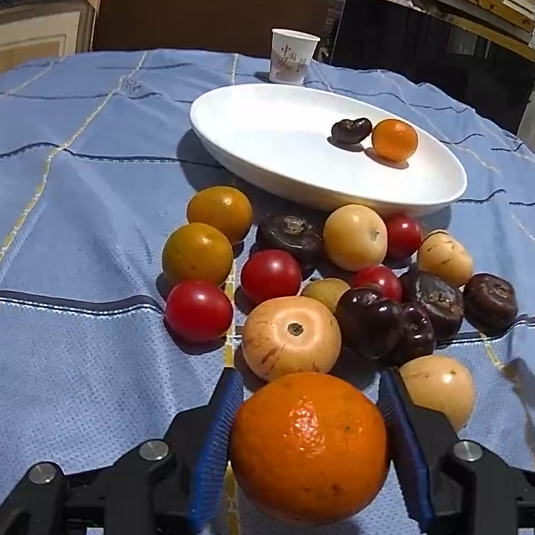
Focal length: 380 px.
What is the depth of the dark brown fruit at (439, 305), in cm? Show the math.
Physical size ≈ 4.6 cm
Endpoints: (410, 268), (459, 329)
Size in the image = √((459 − 410)² + (329 − 268)²) = 78 px
Depth = focal length × physical size ÷ size in the image = 380 × 4.6 ÷ 78 = 22.4 cm
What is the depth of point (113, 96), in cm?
37.6
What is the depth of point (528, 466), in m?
0.16
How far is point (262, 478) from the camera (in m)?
0.08
